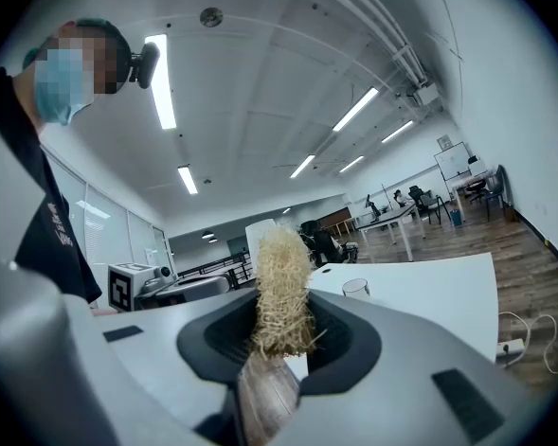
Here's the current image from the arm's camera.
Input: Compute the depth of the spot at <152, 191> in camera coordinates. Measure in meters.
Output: 3.51 meters.
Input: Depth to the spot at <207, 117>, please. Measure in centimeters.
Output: 236 centimeters.
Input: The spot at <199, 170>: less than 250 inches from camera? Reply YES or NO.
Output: YES.
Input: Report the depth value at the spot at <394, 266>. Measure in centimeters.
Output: 52 centimeters.
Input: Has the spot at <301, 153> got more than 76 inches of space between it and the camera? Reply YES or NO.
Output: YES.
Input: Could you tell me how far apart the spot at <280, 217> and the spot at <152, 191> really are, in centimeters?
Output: 459 centimeters.
